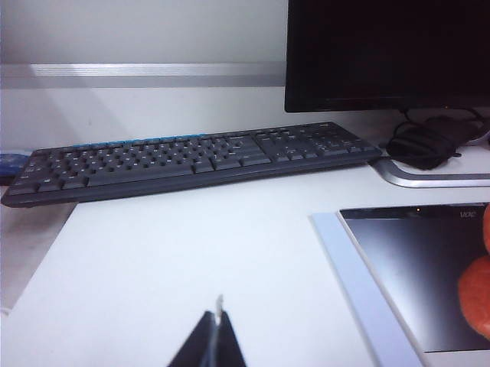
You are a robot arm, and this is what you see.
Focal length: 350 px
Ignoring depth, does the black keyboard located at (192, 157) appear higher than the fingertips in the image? yes
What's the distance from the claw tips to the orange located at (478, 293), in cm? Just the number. 24.5
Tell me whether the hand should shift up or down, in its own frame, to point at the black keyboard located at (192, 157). down
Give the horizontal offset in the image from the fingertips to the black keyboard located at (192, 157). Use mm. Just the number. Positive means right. -66
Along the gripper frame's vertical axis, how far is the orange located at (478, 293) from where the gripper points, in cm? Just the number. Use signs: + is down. 11.7
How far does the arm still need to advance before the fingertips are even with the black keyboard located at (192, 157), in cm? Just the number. 32.4
